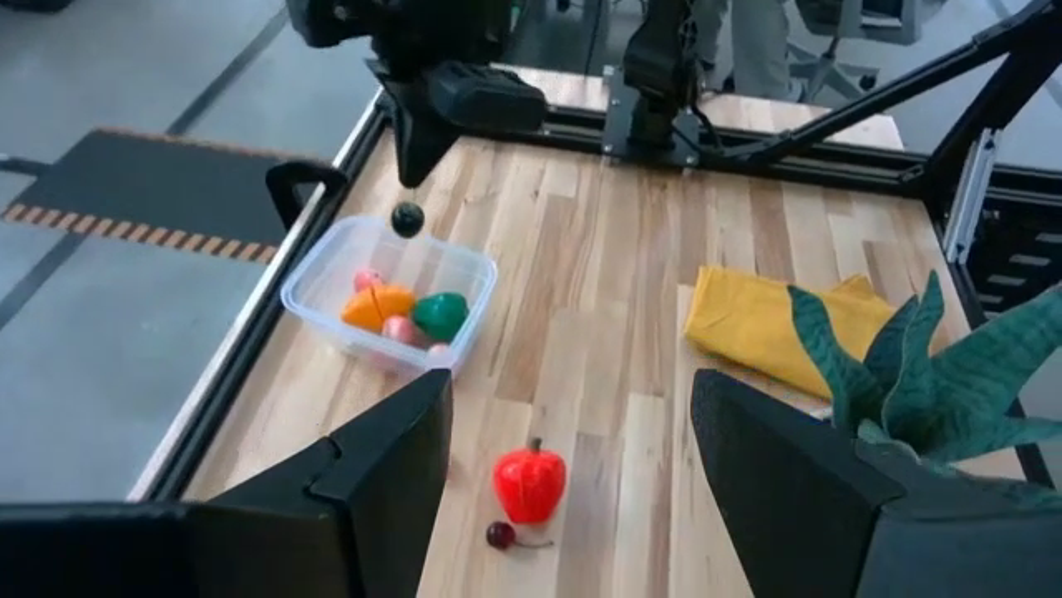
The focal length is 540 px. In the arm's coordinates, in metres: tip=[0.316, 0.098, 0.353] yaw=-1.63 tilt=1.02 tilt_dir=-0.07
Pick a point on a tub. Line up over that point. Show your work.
Tub: at (316, 313)
Going straight down, the gripper lands: below the picture
Error right in the picture ≈ -0.202 m
Error up in the picture ≈ 0.239 m
Picture right, in the arm's axes = (cos(yaw), sin(yaw)) = (cos(-1.63), sin(-1.63)) = (-0.059, -0.998)
Picture up, in the arm's axes = (-sin(yaw), cos(yaw)) = (0.998, -0.059)
Move = error right × picture right + error up × picture up = -0.202 × (-0.059, -0.998) + 0.239 × (0.998, -0.059) = (0.250, 0.187) m
Goal = tip + move = (0.316, 0.098) + (0.250, 0.187) = (0.566, 0.285) m
Length of the move = √(0.250² + 0.187²) = 0.312 m
Lined up to begin with (within 0.02 m)? 0.312 ≥ 0.02, so no
